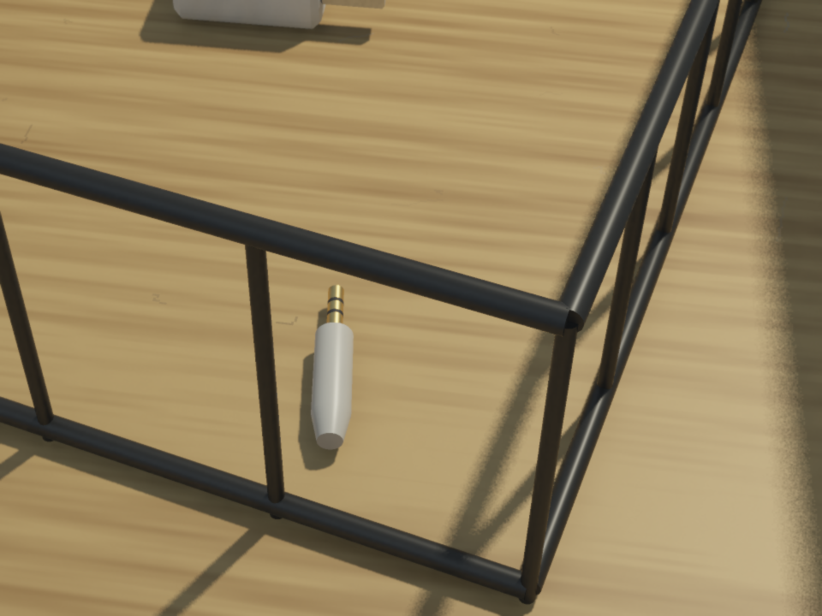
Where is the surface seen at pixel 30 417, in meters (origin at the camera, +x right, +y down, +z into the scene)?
(-0.076, 0.022, 0.272)

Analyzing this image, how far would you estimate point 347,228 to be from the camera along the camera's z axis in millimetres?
320

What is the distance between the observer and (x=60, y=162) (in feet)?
0.713

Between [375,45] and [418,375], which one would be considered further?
[375,45]

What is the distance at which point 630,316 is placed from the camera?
0.294 meters

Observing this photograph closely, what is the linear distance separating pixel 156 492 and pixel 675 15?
0.682 ft

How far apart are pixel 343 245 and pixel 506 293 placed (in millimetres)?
26

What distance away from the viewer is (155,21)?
377 mm

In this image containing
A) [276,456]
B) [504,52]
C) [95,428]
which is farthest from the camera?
[504,52]

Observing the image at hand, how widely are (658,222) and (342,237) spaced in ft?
0.240

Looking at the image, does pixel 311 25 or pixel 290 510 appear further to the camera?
pixel 311 25

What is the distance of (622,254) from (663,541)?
0.056 metres

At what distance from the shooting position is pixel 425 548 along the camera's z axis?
252mm

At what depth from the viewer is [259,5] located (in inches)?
14.50

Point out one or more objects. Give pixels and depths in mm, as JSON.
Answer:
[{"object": "plug", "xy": [332, 375], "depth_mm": 278}]

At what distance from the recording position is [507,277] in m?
0.310

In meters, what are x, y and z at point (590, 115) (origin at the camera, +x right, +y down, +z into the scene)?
(0.046, -0.049, 0.352)

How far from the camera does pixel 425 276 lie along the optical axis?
0.202 m
